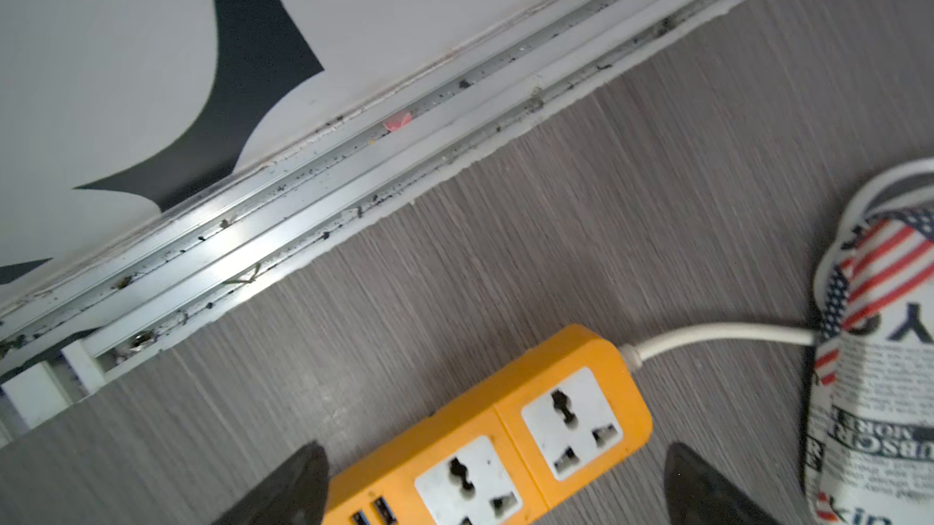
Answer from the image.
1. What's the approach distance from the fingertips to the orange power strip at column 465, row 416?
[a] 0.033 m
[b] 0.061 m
[a]
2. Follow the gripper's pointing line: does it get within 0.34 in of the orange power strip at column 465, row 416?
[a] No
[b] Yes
[a]
